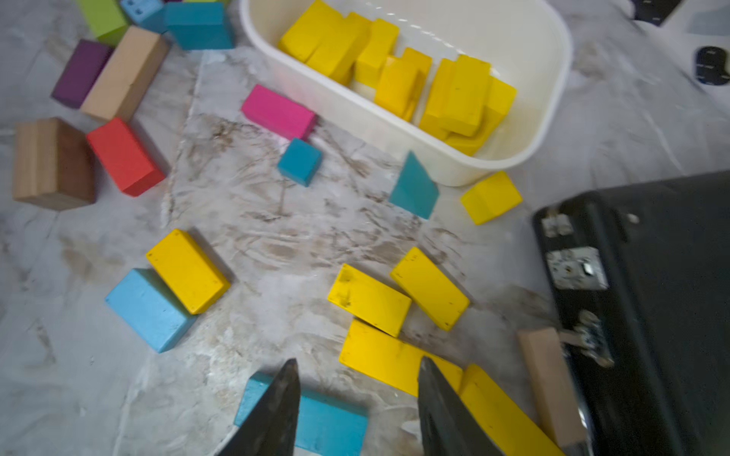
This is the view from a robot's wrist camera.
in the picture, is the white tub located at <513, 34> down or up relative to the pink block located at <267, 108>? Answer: Up
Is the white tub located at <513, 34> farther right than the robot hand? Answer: Yes
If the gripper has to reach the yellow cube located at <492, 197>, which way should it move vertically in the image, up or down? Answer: Up
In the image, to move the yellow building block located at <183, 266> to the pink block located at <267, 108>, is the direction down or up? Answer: Up
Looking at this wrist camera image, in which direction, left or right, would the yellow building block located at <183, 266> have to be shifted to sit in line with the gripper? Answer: Right
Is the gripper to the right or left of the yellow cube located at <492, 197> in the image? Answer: Left
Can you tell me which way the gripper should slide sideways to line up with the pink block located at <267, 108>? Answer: Left
